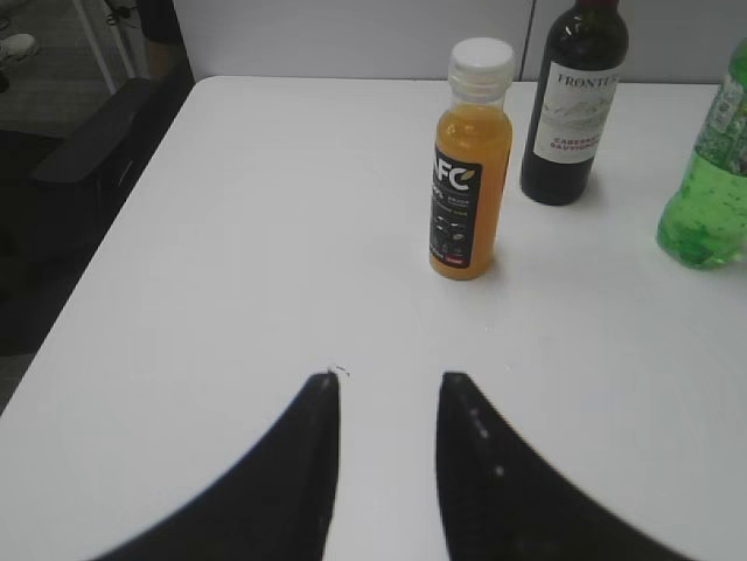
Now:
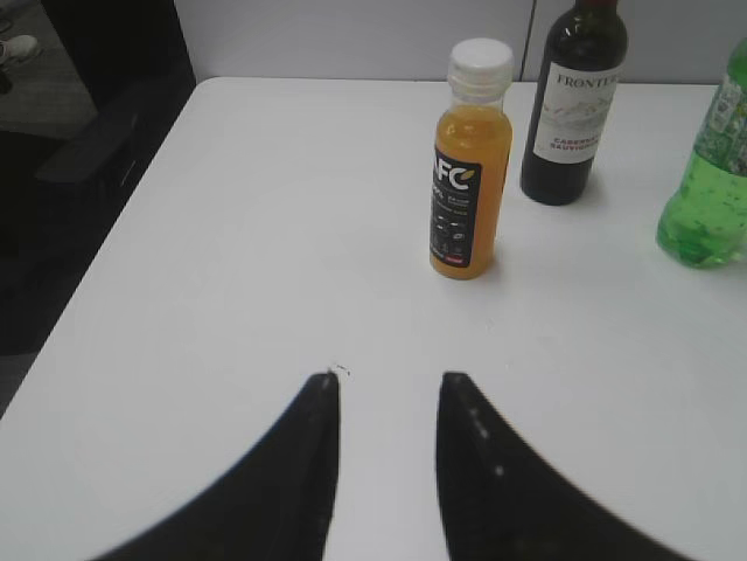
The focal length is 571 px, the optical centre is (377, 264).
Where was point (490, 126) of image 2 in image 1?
[491, 126]
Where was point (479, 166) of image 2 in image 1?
[479, 166]
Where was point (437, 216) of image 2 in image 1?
[436, 217]
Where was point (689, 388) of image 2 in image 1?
[689, 389]
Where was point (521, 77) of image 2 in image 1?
[521, 77]
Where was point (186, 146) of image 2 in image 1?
[184, 145]
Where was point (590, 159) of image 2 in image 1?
[590, 159]
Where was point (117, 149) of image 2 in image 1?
[115, 148]
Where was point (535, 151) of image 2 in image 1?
[535, 151]
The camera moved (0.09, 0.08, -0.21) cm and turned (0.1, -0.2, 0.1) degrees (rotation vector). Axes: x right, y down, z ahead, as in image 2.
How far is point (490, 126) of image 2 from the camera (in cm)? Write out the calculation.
In image 1: (491, 126)
Lens distortion: small
Corrected for the turn = (491, 126) rotated by (-0.1, 0.2, -0.1) degrees = (493, 127)
Parallax in x = 493 - 490 = 3 px, too small to triangulate
Estimated depth ≈ 37.3 cm
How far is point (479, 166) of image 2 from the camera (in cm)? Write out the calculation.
In image 1: (479, 166)
Lens distortion: small
Corrected for the turn = (479, 166) rotated by (-0.1, 0.2, -0.1) degrees = (481, 167)
Parallax in x = 481 - 479 = 2 px, too small to triangulate
Estimated depth ≈ 38.4 cm
